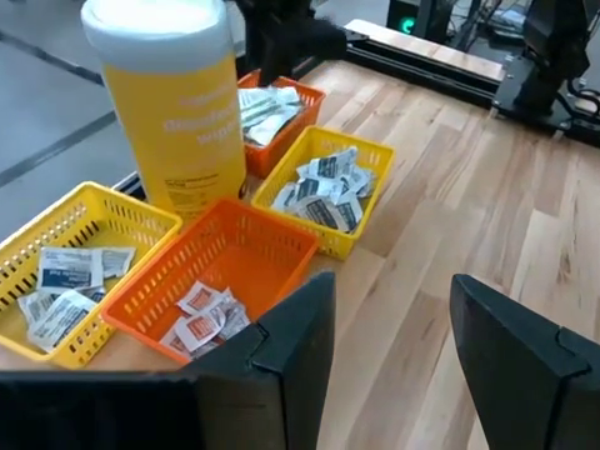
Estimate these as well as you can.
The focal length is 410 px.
Question: With the picture turned half a revolution, where would the packet located at (71, 266) lie relative to the gripper, left or right?
(1) left (2) right
Answer: 2

Question: If the gripper visits the packet located at (71, 266) and then comes home, is the homeward part of the trip rightward as seen from the wrist camera?
(1) yes (2) no
Answer: 1

